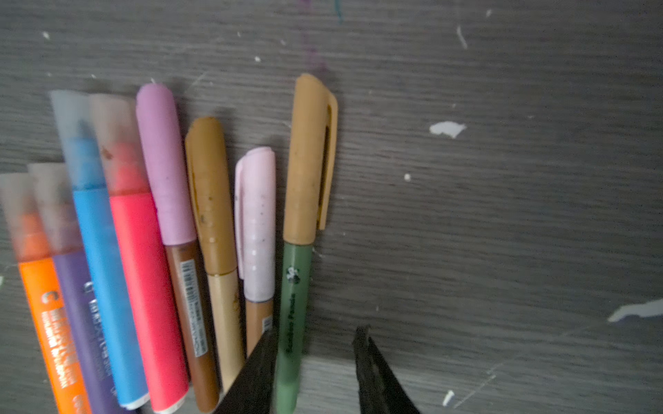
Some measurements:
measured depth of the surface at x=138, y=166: 9 cm
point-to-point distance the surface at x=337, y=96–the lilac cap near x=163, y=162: 7 cm
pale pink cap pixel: x=257, y=223
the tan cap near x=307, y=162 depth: 9 cm
